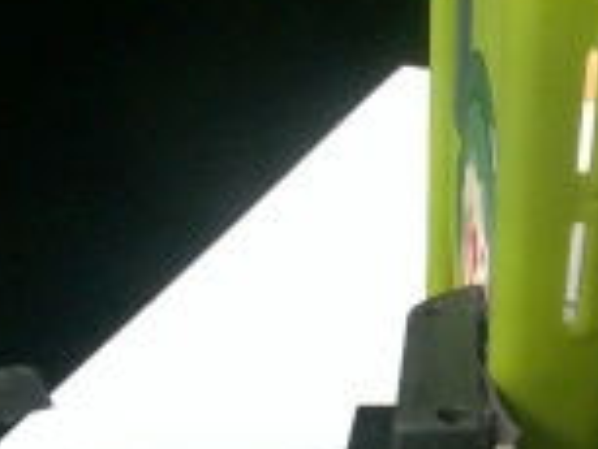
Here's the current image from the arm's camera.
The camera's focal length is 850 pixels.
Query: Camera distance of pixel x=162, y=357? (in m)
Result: 0.530
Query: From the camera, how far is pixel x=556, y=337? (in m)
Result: 0.078
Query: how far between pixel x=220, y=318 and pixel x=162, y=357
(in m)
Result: 0.042
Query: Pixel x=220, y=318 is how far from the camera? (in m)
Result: 0.528
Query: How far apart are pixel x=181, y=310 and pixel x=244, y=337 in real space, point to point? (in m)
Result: 0.067
